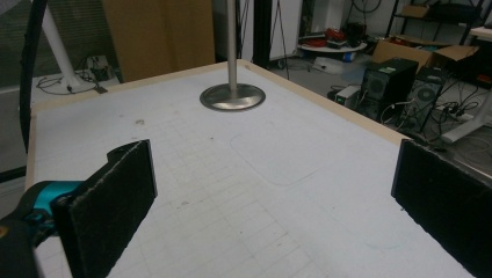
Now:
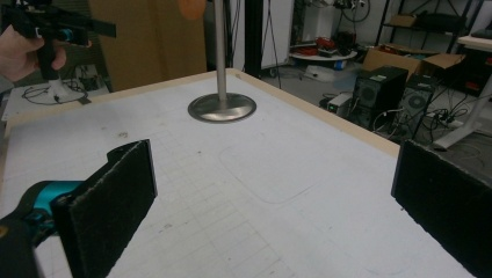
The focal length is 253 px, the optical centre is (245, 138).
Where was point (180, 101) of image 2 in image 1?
[192, 91]
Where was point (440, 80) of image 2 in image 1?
[451, 72]
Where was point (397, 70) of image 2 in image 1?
[406, 62]
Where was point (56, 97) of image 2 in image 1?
[69, 88]
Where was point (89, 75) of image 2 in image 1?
[101, 66]
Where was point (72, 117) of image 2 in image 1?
[91, 105]
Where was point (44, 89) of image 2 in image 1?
[57, 80]
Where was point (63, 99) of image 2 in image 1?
[75, 89]
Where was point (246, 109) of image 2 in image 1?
[256, 99]
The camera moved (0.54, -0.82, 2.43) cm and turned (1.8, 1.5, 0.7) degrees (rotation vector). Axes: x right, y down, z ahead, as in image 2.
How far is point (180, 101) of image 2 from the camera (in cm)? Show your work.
Same point in image 1: (192, 91)
Lens distortion: small
With the camera's turn undone = (192, 91) rotated by (-1.8, -1.5, -0.7) degrees = (185, 100)
Disparity in x = 185 - 180 = 5 px, too small to triangulate
Depth by eye ≈ 58.0 cm
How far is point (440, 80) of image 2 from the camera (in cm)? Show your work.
Same point in image 1: (451, 72)
Lens distortion: small
With the camera's turn undone = (451, 72) rotated by (-1.8, -1.5, -0.7) degrees = (438, 79)
Disparity in x = 438 - 440 = -2 px, too small to triangulate
Depth by eye ≈ 232.8 cm
